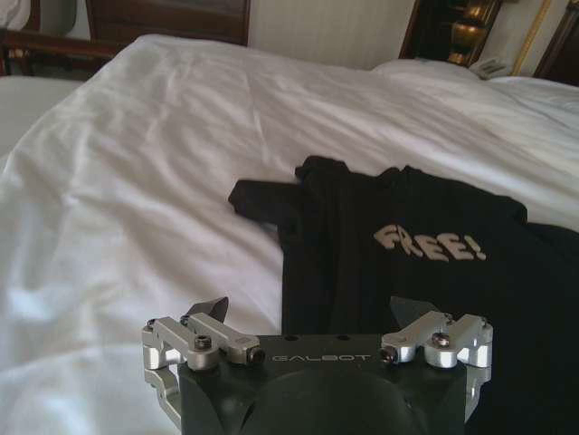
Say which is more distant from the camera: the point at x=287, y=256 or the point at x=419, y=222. the point at x=419, y=222
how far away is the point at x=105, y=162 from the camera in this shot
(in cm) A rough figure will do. 52 centimeters
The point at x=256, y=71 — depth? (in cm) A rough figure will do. 116 centimeters
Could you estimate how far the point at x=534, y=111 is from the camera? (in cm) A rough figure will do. 104 centimeters
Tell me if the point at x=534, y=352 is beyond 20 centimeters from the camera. yes
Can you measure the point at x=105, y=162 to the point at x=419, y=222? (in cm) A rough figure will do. 47 centimeters
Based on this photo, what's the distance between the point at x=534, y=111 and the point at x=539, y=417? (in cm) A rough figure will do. 103 centimeters
